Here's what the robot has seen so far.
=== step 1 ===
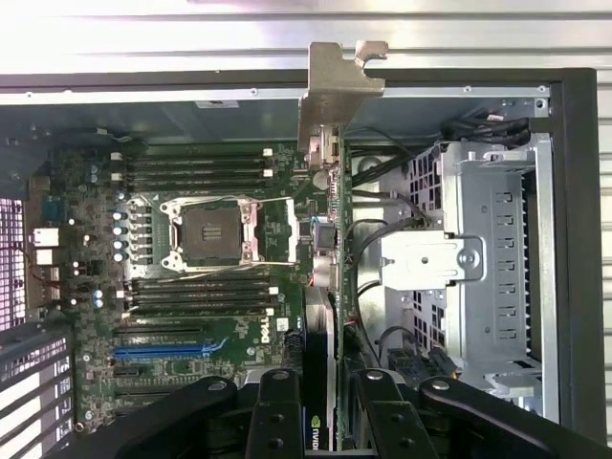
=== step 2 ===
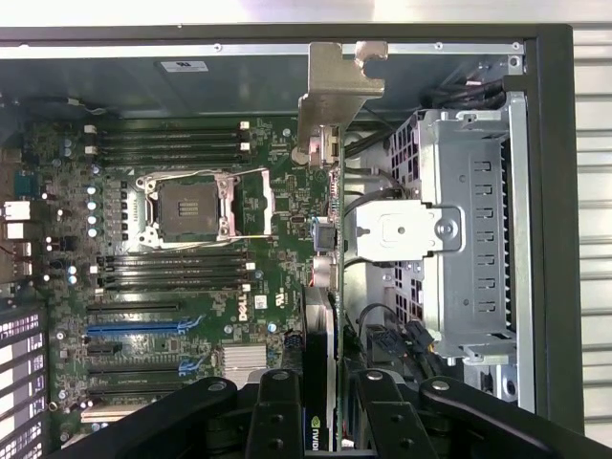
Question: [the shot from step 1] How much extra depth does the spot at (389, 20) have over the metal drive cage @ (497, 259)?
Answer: ~104 mm

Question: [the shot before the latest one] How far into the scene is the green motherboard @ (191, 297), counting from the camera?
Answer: ~378 mm

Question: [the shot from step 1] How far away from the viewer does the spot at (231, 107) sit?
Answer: ~280 mm

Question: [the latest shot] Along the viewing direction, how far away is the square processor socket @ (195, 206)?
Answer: ~372 mm

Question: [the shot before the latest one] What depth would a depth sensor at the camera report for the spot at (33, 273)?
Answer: ~348 mm

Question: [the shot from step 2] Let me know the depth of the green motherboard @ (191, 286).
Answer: ~371 mm

